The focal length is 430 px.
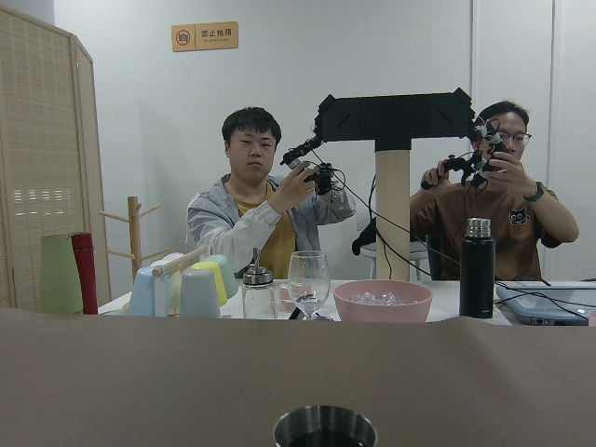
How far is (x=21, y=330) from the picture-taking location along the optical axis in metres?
0.667

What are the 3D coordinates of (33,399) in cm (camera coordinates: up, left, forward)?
(-18.4, 28.0, 45.7)

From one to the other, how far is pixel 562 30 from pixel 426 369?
256.1cm

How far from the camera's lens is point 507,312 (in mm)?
1005

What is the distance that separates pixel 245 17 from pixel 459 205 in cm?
170.1

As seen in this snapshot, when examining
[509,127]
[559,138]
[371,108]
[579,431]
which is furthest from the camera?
[559,138]

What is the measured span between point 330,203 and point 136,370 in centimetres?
103.0

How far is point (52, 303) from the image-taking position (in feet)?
2.574

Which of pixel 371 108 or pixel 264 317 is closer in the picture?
pixel 264 317

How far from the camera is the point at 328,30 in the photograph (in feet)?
8.199

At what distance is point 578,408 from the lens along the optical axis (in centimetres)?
41.5

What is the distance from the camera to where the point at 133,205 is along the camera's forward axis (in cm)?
107.4

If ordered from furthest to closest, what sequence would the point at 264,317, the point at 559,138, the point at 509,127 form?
the point at 559,138 → the point at 509,127 → the point at 264,317

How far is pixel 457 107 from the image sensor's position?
3.897ft

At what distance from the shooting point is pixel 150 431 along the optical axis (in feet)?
1.304

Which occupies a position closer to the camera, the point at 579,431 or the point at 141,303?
the point at 579,431

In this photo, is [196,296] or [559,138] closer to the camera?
[196,296]

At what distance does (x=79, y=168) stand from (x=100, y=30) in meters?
1.217

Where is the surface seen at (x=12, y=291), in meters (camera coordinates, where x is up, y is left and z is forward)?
(-0.228, 0.985, 1.488)

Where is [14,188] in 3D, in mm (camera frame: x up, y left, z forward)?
(130, 985, 1498)

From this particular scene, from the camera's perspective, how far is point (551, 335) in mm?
596

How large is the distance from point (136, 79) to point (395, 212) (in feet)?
6.658

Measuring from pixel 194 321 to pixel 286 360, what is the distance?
0.704ft
